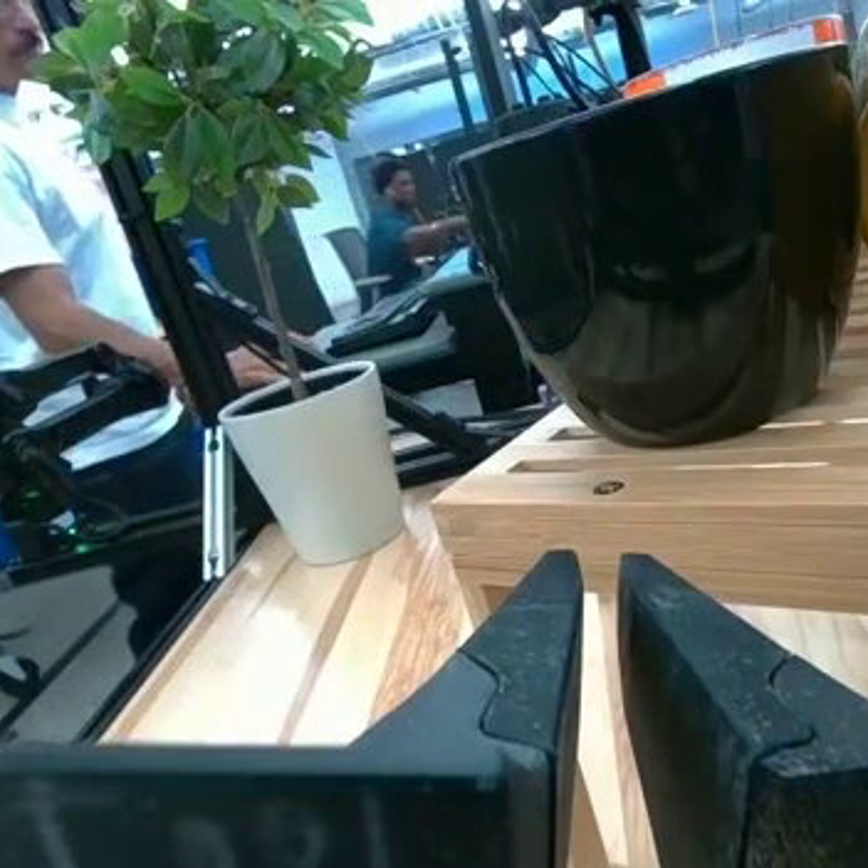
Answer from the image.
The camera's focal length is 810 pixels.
- Measure how far the black mug at x=686, y=248 is from the gripper's fingertips.
1) 8.4 inches
2) 16.2 inches
3) 31.3 inches
4) 4.4 inches
- 4
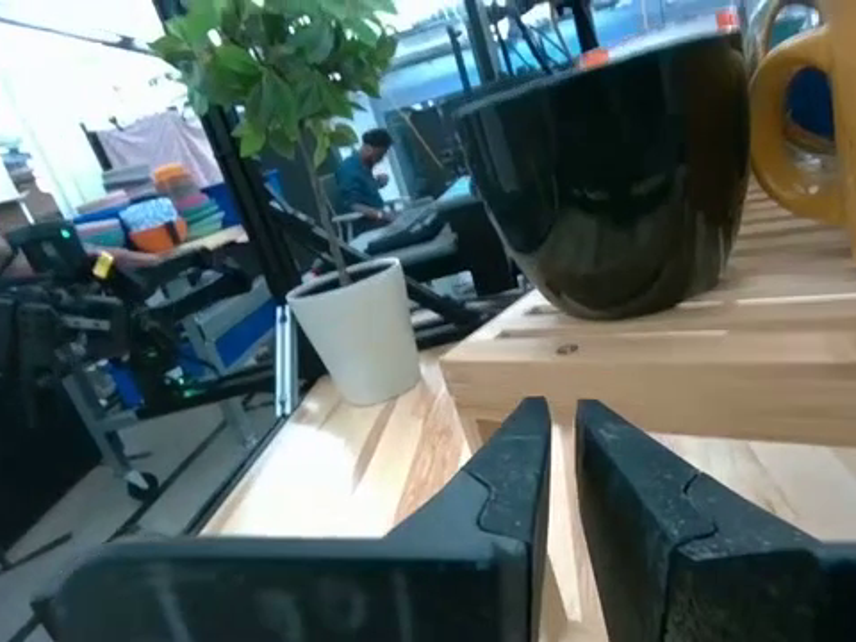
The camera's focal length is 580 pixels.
- Measure how far the black mug at x=617, y=170 is from the gripper's fingertips.
1) 2.4 inches
2) 4.4 inches
3) 1.3 inches
4) 0.7 inches
- 2
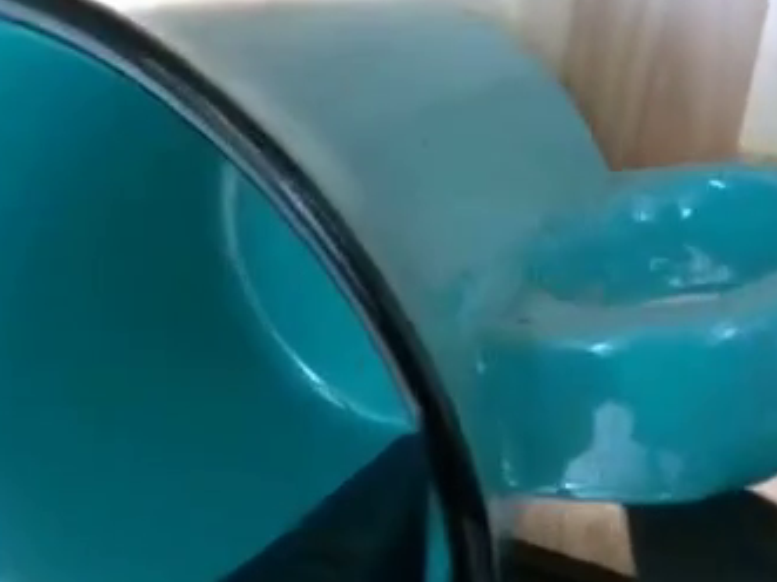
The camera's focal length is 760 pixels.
- Measure how far the teal mug at x=57, y=332 is from the gripper's fingertips.
1) 3.7 inches
2) 6.8 inches
3) 22.5 inches
4) 12.4 inches
- 1
